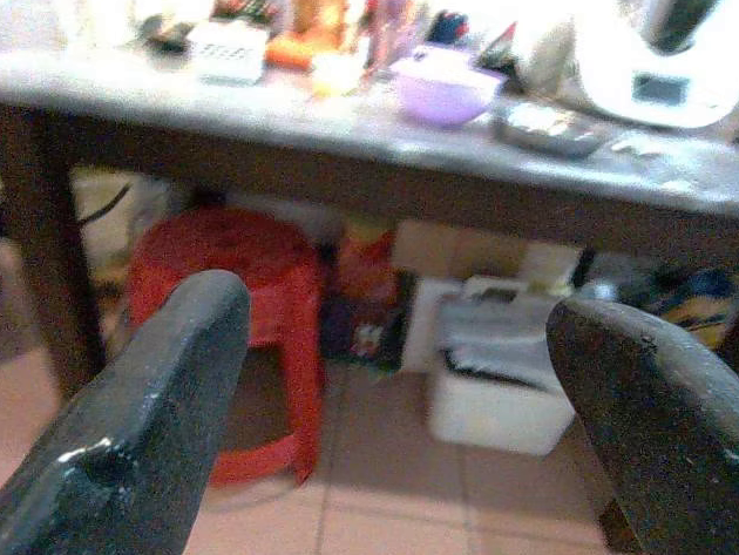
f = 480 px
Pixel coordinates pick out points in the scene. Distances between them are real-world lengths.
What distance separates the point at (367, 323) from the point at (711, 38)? Straight line: 90.9 cm.
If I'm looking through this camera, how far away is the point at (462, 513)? About 95.0 cm.
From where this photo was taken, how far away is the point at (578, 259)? It's 115.6 cm away.
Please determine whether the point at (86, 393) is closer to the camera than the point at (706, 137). Yes.
